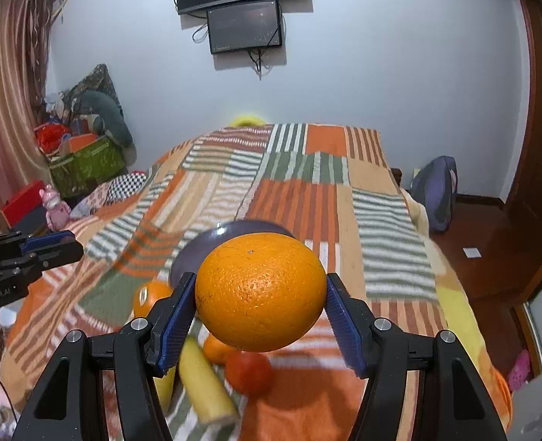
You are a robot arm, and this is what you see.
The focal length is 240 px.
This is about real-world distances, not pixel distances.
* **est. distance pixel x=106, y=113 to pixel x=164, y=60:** 537 millimetres
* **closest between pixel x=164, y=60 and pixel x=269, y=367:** pixel x=269, y=367
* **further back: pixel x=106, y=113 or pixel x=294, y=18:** pixel x=106, y=113
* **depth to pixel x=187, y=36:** 1025 millimetres
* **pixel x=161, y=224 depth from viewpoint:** 437 millimetres
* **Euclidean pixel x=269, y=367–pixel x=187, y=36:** 1555 millimetres
